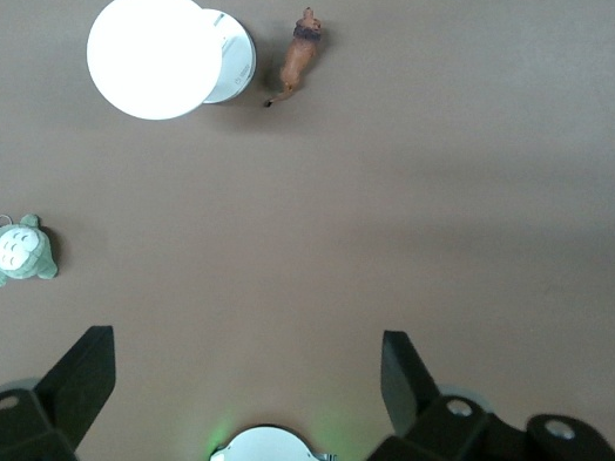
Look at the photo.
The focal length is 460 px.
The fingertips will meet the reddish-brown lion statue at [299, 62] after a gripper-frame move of 37 millimeters to the right, 175 millimeters up and 404 millimeters forward.
